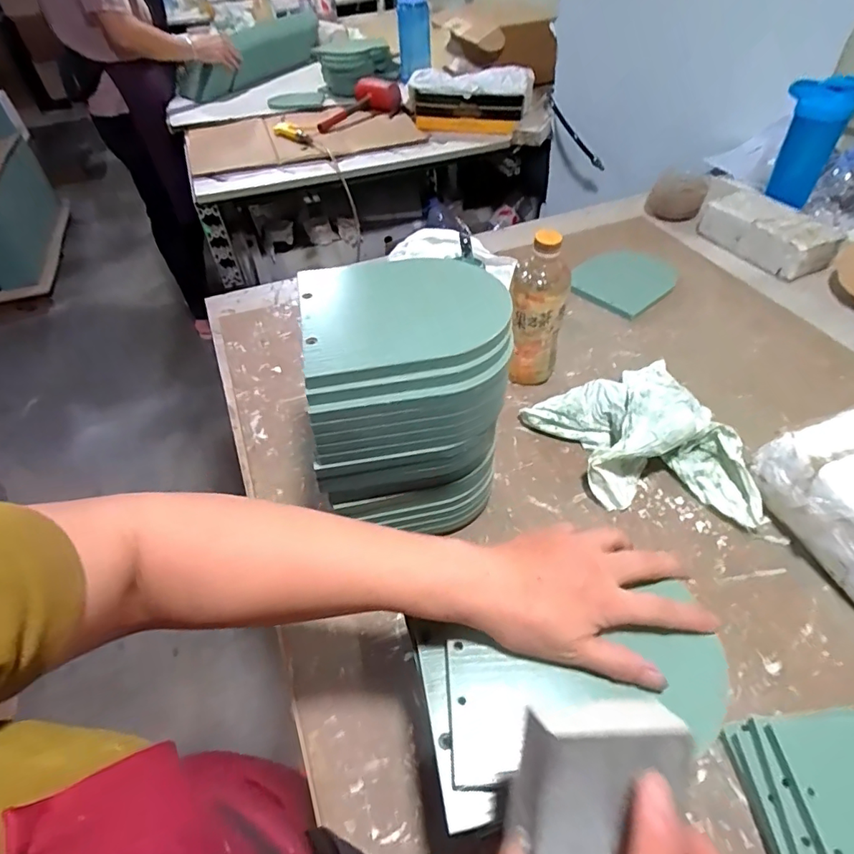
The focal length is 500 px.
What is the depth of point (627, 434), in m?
0.516
